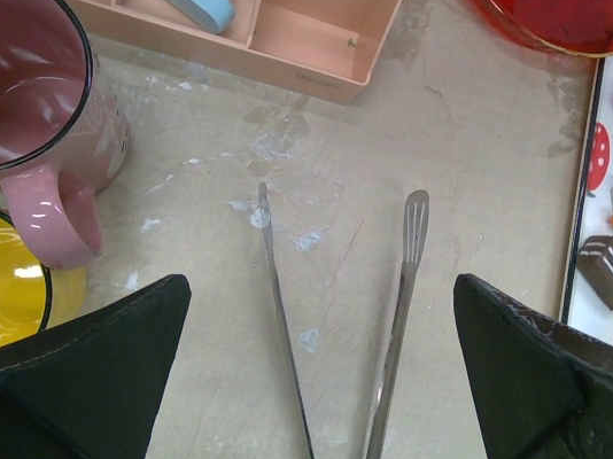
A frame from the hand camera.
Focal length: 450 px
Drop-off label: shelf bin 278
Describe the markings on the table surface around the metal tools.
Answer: The surface has pale, whitish smudges and patchy stains.
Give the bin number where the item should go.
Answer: Bin 278.
how far in front of the tool tip is the pink mug at column 29, row 137, along the approach
(Unit: mm) No need to be exact.
Answer: around 133 mm
For the next grasp on the pink mug at column 29, row 137, shift left or shift right?
Answer: left
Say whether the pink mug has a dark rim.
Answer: Yes, the pink mug has a dark rim.
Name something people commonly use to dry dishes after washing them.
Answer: People commonly use a tea towel to dry dishes.
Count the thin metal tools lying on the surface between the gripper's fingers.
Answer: Two.
Tell me whether the yellow mug at column 6, row 286 is left or right of the end effector.
Answer: left
How much more forward travel do the fingers need to be level with the yellow mug at column 6, row 286, in mm? No need to be exact.
Answer: around 59 mm
